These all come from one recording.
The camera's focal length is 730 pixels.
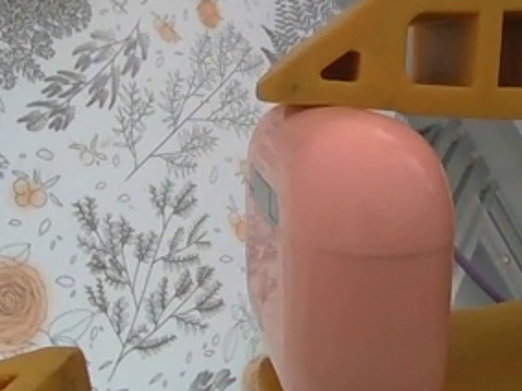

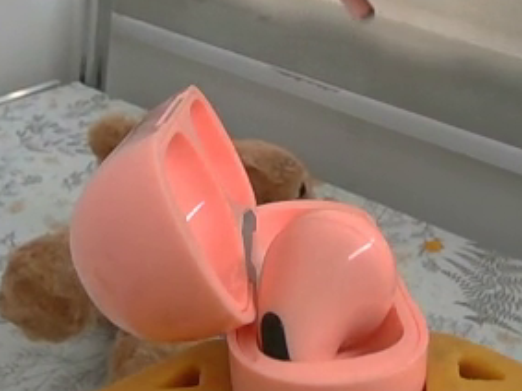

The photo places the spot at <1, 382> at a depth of 0.47 meters.
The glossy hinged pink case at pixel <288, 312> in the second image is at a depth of 0.08 meters.
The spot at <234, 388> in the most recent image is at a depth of 0.08 meters.
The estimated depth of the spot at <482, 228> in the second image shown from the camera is 0.82 meters.
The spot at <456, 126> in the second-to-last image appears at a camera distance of 0.70 meters.
